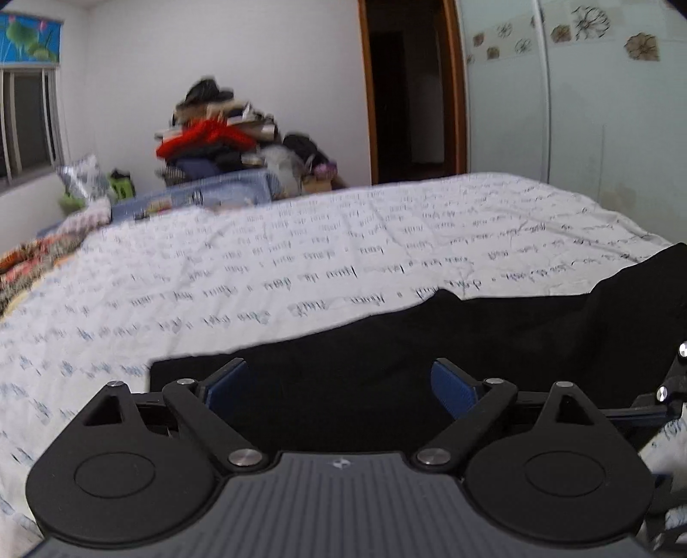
**Which lies at the greater depth: the spot at pixel (547, 216) or the spot at pixel (104, 159)?**
The spot at pixel (104, 159)

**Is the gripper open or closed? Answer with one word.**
Open

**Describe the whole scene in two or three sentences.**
A wide bed with a white patterned sheet fills much of a room, and a piece of black clothing is spread out on it. Behind the bed there is a tall pile of clothes and fabric, a doorway with a wooden frame, and pale panels decorated with flowers. Dark gripper parts with blue pieces show along the bottom of the view.

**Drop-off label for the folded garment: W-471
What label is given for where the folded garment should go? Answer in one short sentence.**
The folded garment should go to W-471.

**Depth of the black pants at (430, 344) from the viewer (centimetres)?**
26.6 centimeters

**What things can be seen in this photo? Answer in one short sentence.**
There is a bed with a patterned sheet, a black garment, a pile of clothes, a window, a doorway, pale flowered panels and a gripper.

